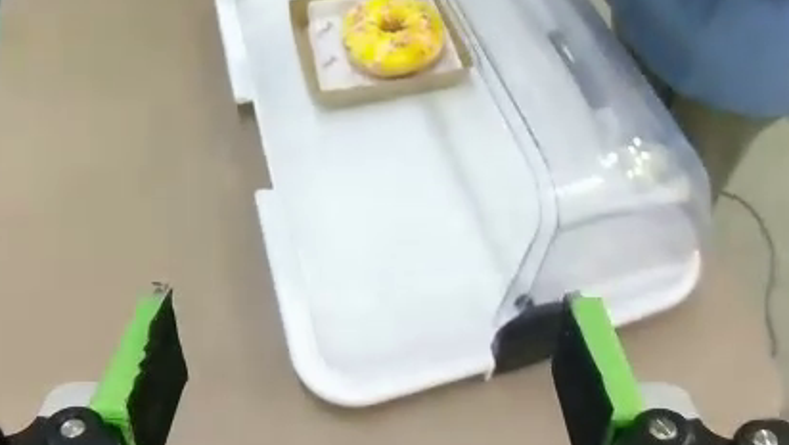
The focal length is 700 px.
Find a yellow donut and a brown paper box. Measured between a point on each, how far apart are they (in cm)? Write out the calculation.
Yellow donut: pixel (393, 29), depth ≈ 63.6 cm
Brown paper box: pixel (426, 81), depth ≈ 60.5 cm
Offset across the image ≈ 5.6 cm
Depth offset = 63.6 − 60.5 = 3.1 cm
Straight-line distance = √(offset across the image² + depth offset²) = √(5.6² + 3.1²) = 6.4 cm
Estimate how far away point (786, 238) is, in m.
1.454
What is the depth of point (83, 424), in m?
0.093
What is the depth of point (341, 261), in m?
0.516
